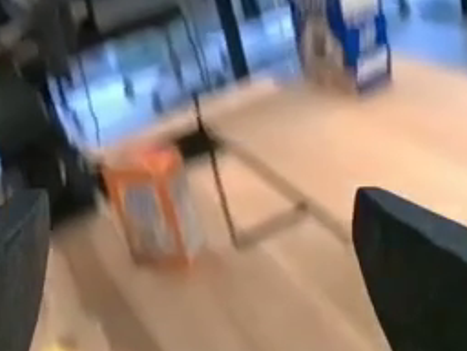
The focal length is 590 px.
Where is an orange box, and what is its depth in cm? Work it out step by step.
Pixel: (146, 183)
Endpoints: (137, 148), (169, 264)
Size in pixels = √((169 - 137)² + (264 - 148)²) = 120 px
Physical size ≈ 12.7 cm
Depth = focal length × physical size / size in pixels = 590 × 12.7 / 120 = 62.4 cm
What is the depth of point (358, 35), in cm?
48.6
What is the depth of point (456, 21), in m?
3.25
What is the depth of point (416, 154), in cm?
40.3
